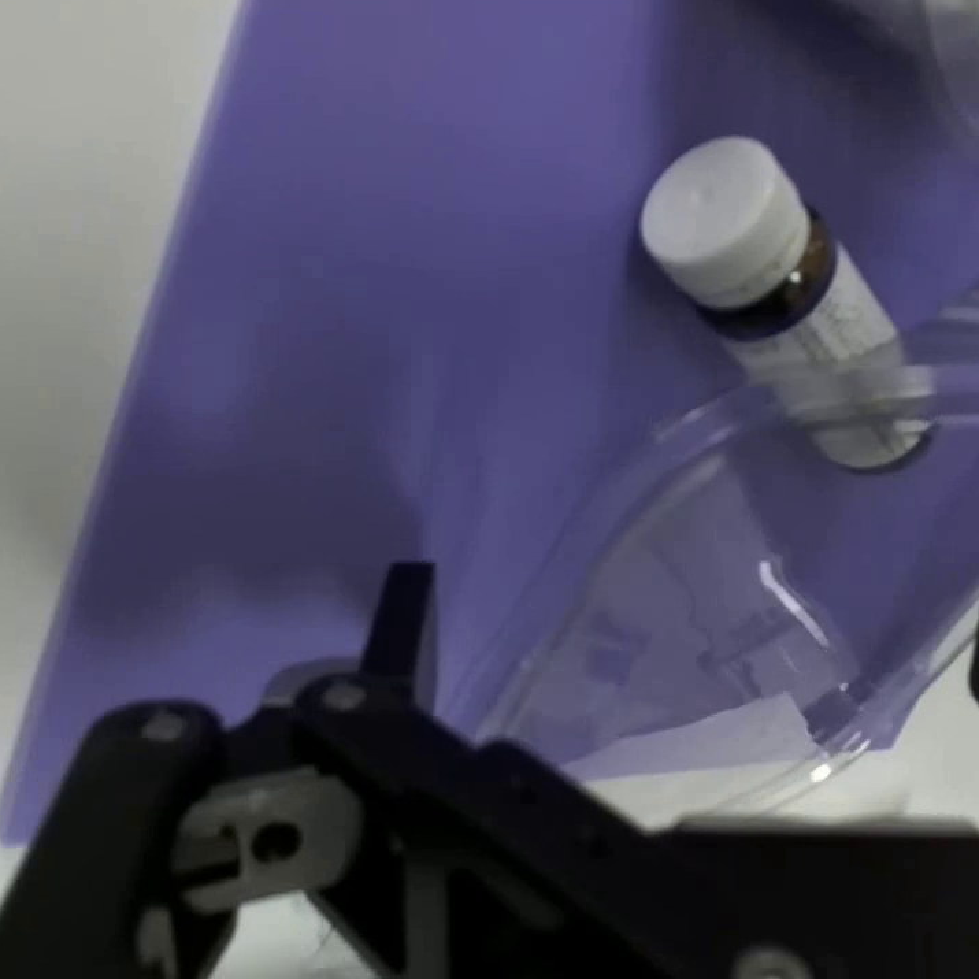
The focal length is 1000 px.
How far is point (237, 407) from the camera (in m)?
0.137
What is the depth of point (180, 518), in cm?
14.0
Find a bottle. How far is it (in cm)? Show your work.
Location: (748, 251)
Edge pixels: (708, 322), (829, 232)
Apparent size = sqrt((829 - 708)^2 + (322 - 232)^2) = 151 px
True size: about 2.3 cm
Depth = focal length * true size / apparent size = 1000 * 2.3 / 151 = 15.2 cm
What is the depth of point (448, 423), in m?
0.158
